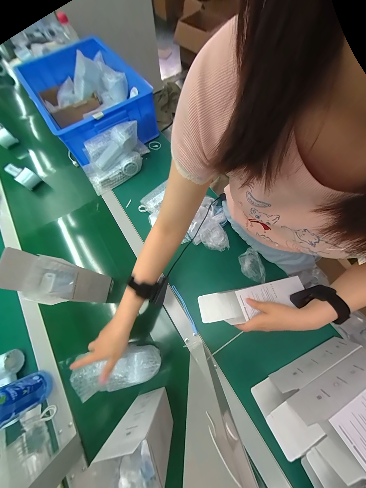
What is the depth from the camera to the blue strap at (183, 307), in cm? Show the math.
Opposite edges: (173, 285), (197, 334)
Physical size across the view ≈ 15.1 cm
Size in pixels = √((197 - 173)² + (334 - 285)²) = 55 px
Focal length ≈ 170 px
Distance = focal length · physical size / size in pixels = 170 · 15.1 / 55 = 46.7 cm
